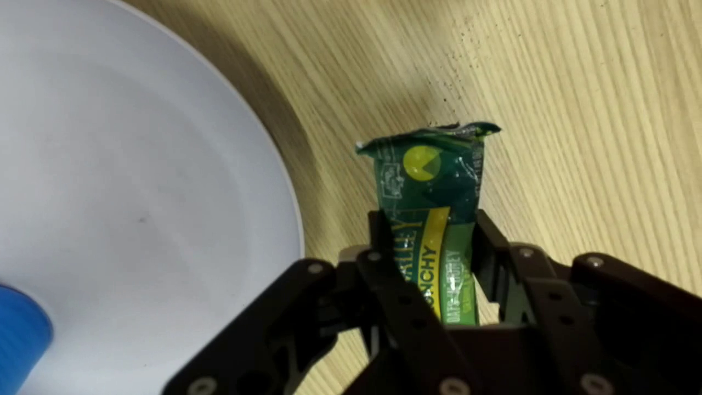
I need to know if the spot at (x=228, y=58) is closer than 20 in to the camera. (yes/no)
Yes.
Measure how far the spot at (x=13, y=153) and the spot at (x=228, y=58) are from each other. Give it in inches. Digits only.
4.8
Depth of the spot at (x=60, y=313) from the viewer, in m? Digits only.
0.242
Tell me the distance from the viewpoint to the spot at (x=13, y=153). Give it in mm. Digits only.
206
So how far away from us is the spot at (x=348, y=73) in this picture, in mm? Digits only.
202
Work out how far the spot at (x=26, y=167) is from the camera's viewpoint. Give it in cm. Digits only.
20.9
